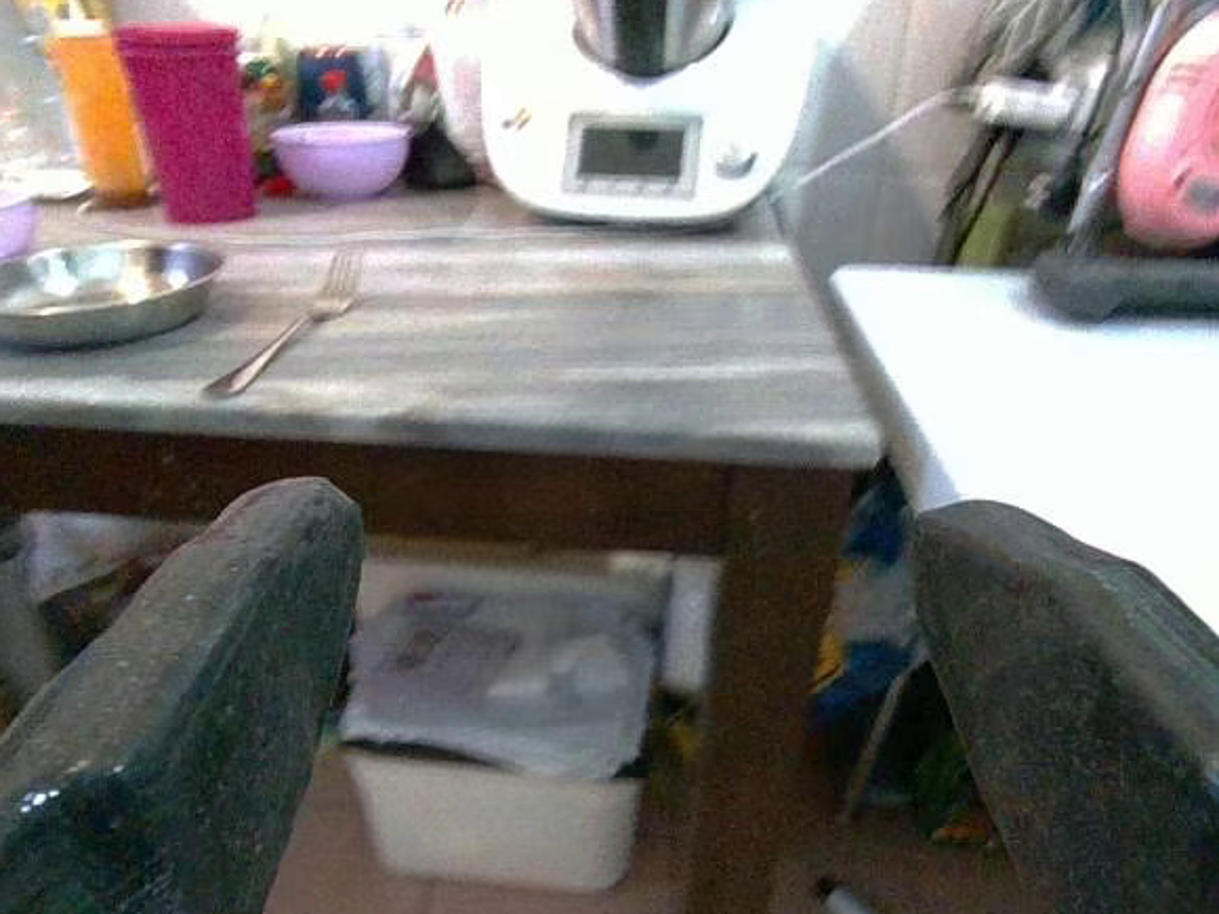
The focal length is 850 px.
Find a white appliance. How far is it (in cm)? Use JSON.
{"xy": [593, 143], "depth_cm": 74.5}
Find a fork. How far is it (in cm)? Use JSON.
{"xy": [337, 297], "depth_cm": 56.8}
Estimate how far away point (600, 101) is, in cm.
75.3
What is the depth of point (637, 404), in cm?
42.2
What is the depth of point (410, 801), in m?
0.92
